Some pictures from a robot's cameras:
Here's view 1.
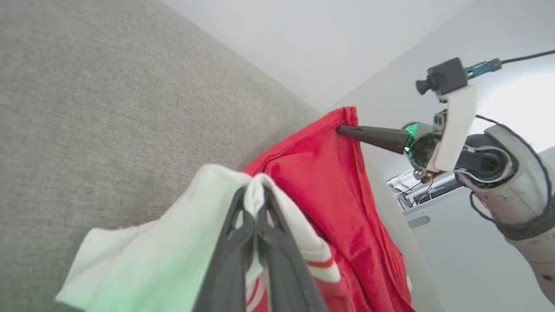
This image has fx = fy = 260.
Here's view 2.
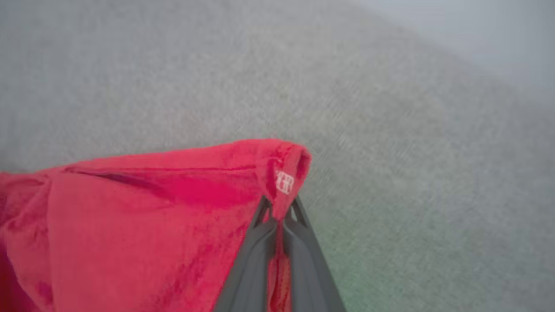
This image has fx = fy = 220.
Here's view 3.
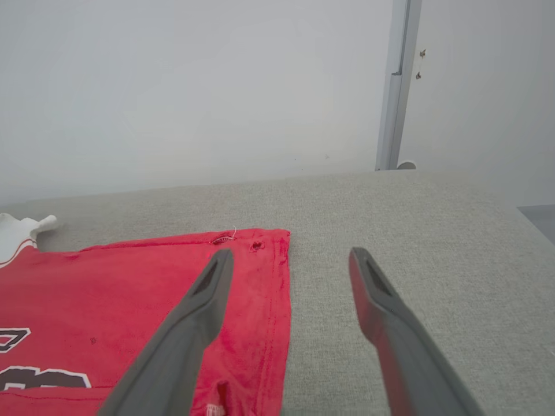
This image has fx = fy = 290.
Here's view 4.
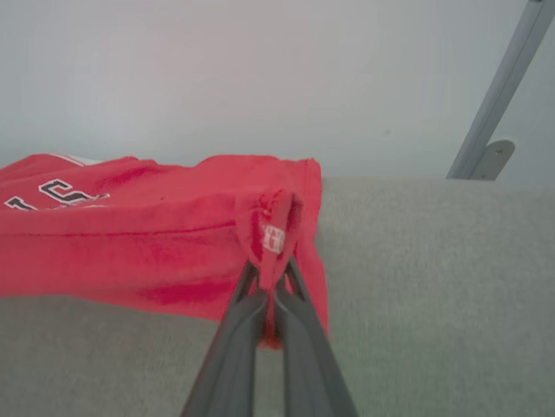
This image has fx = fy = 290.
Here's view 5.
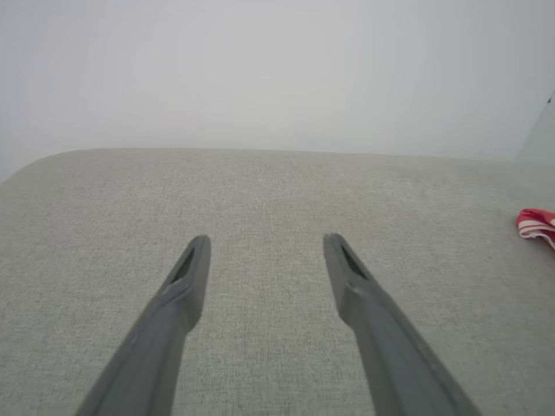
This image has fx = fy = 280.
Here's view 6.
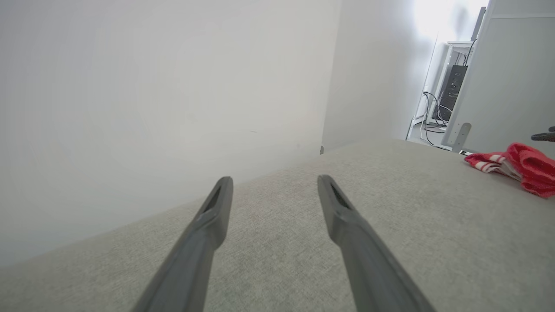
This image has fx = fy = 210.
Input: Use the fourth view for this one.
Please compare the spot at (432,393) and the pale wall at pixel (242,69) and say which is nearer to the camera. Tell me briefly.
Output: It looks like the spot at (432,393) is nearer.
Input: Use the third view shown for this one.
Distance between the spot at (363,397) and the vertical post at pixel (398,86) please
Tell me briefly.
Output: Looks like 19.8 inches.
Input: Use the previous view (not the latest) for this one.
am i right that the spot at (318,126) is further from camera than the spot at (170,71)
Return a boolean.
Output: True
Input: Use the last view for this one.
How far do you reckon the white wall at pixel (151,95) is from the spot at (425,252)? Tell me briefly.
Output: That's roughly 15.0 inches.
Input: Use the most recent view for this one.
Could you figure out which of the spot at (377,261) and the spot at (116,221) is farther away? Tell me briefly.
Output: The spot at (116,221), I'd say.
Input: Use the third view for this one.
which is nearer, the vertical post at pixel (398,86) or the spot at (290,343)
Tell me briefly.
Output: The spot at (290,343) is in front.
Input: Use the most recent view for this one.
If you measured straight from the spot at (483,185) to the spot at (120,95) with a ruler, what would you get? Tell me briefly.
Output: About 21.0 inches apart.
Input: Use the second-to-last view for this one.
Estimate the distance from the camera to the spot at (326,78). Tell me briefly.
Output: About 22.2 inches.
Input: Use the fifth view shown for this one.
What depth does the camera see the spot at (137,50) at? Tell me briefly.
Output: The spot at (137,50) sits about 19.7 inches away.
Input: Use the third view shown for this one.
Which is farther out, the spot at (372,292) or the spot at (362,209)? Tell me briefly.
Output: The spot at (362,209) is further away.
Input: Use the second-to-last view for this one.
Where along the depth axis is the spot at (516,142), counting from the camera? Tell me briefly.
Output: It's roughly 27.3 inches from the lens.
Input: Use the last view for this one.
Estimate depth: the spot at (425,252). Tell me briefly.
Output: It's 7.3 inches away.
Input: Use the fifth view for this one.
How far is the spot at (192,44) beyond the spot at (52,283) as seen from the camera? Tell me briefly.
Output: It's 11.1 inches farther away.
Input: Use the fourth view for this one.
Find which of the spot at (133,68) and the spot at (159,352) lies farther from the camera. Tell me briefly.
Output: The farther one is the spot at (133,68).
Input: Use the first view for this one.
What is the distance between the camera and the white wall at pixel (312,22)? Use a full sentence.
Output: The camera is 22.7 inches from the white wall at pixel (312,22).
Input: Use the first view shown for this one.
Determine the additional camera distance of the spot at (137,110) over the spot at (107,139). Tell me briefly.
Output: Just about 1.0 inches.
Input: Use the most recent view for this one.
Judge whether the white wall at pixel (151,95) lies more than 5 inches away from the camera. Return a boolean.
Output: True
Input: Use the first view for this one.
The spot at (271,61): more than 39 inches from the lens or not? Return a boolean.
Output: False
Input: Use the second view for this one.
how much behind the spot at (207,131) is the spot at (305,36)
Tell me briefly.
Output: Around 1.0 inches, I think.
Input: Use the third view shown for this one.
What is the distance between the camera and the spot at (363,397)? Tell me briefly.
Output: It's 7.2 inches away.
